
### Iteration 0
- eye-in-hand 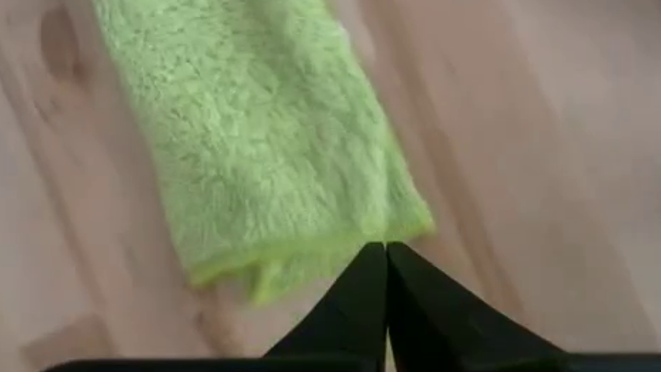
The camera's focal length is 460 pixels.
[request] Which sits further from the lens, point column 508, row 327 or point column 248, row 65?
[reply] point column 248, row 65

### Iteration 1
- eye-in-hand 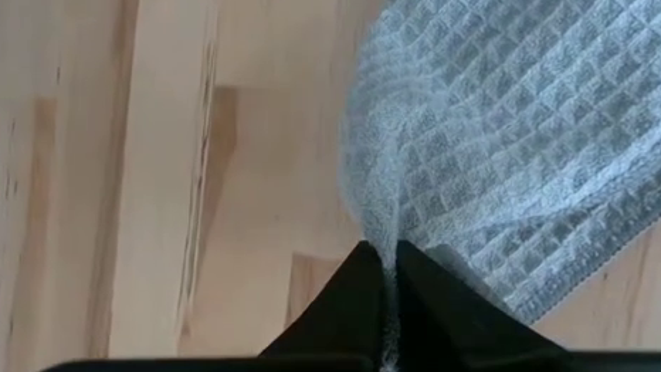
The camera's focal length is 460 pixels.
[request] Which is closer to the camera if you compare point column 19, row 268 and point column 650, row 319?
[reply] point column 650, row 319
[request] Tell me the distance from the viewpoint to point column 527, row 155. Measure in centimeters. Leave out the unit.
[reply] 13.3
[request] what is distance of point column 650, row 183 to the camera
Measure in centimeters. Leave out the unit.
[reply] 13.3

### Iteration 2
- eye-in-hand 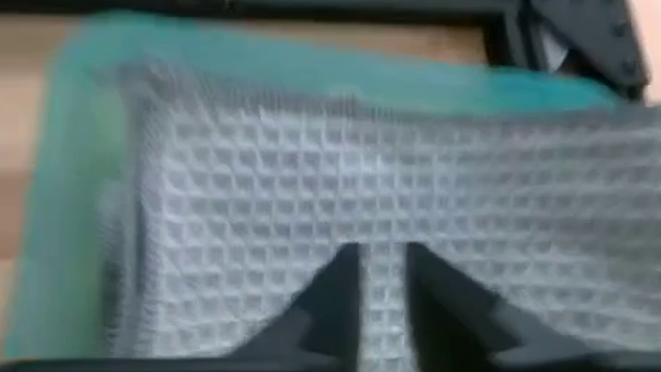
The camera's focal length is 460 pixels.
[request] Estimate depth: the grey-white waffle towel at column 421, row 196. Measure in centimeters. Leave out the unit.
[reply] 16.3
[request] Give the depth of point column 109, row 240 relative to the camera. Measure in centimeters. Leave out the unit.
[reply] 15.9
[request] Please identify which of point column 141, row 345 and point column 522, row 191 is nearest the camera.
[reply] point column 141, row 345

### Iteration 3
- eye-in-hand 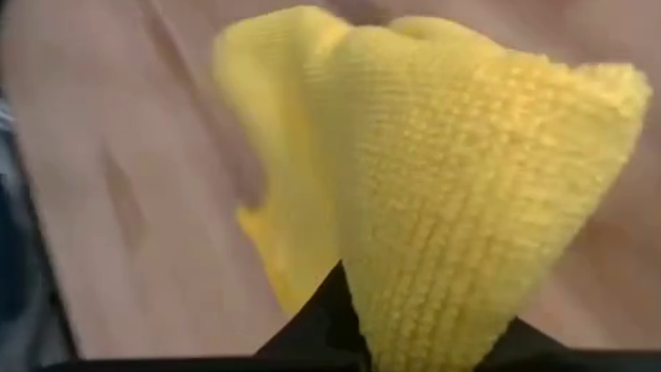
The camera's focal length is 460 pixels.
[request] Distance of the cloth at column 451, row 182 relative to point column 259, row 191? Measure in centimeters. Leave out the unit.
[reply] 16.8
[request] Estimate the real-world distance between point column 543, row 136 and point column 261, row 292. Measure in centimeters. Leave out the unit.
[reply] 18.2
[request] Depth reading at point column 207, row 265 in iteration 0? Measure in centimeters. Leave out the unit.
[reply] 16.3
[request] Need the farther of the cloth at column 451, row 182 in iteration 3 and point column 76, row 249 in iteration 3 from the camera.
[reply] point column 76, row 249 in iteration 3

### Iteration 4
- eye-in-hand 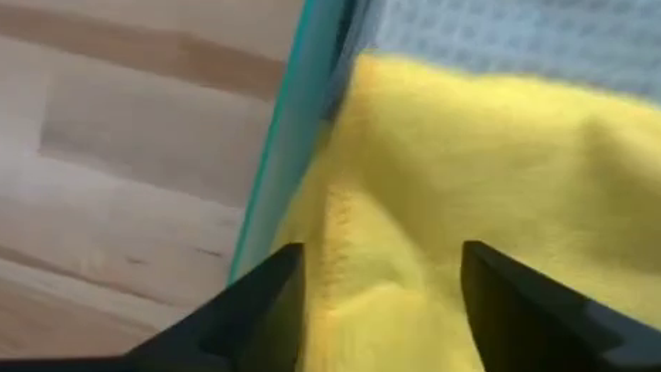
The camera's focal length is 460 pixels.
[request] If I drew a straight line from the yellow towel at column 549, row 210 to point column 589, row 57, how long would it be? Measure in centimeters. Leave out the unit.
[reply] 4.7
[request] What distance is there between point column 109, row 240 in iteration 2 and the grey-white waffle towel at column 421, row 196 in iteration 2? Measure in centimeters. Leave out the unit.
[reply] 10.9
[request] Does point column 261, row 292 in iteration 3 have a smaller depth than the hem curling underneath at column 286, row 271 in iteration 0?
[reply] no
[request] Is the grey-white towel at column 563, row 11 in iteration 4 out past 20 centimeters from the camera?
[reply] no
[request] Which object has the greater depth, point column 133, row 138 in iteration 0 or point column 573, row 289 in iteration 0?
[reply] point column 133, row 138 in iteration 0
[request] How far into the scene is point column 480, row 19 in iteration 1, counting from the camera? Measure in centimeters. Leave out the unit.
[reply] 14.5
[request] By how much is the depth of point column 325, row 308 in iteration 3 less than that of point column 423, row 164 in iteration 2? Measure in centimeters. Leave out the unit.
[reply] 9.2
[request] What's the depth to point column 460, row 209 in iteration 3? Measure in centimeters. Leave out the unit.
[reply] 6.8
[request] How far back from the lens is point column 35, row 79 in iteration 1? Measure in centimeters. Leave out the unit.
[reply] 22.5
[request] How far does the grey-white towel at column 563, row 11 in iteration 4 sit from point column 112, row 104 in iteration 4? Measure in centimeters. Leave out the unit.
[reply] 16.8
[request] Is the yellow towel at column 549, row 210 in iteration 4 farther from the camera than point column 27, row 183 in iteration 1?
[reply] no
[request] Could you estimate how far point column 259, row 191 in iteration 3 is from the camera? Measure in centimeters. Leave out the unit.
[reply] 22.9
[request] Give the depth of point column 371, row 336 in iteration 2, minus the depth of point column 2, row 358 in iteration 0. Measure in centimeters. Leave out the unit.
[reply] -3.2
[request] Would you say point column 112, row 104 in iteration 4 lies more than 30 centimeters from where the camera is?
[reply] no
